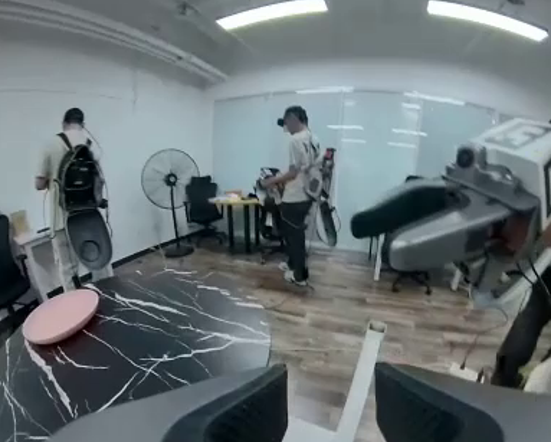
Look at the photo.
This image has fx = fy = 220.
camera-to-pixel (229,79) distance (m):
3.4
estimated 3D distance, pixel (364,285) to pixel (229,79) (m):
3.7
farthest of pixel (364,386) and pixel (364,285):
pixel (364,285)
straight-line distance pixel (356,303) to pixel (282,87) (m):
3.1
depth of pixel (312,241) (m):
3.1
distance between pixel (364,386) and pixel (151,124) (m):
3.6
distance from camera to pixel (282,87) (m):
3.1
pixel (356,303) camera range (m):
1.7
